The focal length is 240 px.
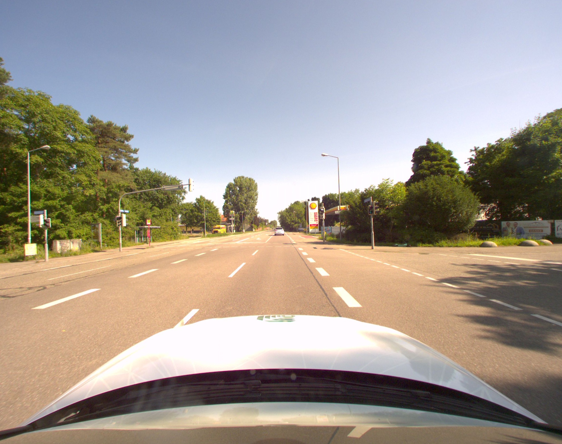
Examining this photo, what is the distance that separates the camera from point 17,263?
15471 mm

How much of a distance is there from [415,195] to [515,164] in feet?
27.7

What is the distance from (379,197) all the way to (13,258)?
29.7 meters

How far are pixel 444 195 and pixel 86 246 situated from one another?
101 ft

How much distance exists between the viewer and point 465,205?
54.1 feet

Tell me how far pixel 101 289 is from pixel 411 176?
85.5 ft

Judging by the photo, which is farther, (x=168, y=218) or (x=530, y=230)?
(x=168, y=218)

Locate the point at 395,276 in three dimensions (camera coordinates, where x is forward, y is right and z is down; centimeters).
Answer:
(692, 329, 157)

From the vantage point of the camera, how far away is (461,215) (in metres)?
16.7

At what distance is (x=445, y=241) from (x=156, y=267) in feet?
58.5

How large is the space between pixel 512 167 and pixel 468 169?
4951 millimetres

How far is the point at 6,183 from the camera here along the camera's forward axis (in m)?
23.8

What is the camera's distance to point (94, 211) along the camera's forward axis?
99.2 feet

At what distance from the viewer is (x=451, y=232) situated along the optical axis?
57.6ft

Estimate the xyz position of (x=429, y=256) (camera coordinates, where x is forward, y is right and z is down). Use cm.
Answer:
(1156, 712, 163)

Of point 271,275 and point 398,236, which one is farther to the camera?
point 398,236

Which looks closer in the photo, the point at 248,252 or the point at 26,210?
the point at 248,252

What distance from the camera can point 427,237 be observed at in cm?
1748

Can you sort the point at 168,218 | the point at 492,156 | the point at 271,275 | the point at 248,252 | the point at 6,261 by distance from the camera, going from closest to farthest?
the point at 271,275 < the point at 248,252 < the point at 6,261 < the point at 492,156 < the point at 168,218

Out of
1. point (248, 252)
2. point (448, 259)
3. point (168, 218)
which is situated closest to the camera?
point (448, 259)

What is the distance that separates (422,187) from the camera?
58.2 feet

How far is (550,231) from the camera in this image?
17.2 metres

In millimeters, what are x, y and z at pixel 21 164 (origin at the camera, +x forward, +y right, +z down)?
(20984, -24008, -5242)
